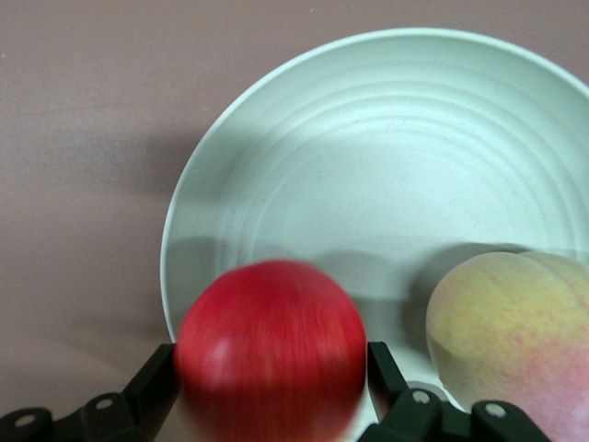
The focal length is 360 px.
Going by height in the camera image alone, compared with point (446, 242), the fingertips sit lower.
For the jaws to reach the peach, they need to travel 0.086 m right, 0.030 m up and 0.035 m back.
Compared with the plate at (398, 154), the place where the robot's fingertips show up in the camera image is lower.
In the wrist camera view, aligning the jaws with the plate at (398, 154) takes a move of 0.060 m right and 0.091 m up.
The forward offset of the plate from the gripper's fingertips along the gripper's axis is 0.018 m.
